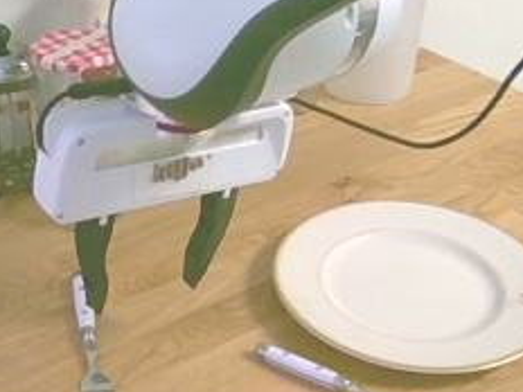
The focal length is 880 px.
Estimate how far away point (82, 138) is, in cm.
57.4
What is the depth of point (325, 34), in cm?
45.9
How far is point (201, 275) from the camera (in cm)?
72.5
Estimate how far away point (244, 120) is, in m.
0.623
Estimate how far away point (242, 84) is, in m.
0.425
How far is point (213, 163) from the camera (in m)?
0.647
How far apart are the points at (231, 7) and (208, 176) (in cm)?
25.3
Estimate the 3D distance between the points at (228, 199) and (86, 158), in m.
0.145
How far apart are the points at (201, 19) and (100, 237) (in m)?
0.257
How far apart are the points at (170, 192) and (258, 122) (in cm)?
8.2
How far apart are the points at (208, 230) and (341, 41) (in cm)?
25.0
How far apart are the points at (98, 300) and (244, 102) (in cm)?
27.8
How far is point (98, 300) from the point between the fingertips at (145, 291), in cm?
5.0
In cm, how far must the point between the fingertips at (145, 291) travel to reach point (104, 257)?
7.3
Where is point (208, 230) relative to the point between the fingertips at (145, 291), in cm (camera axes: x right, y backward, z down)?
5.0, 2.1, -4.9
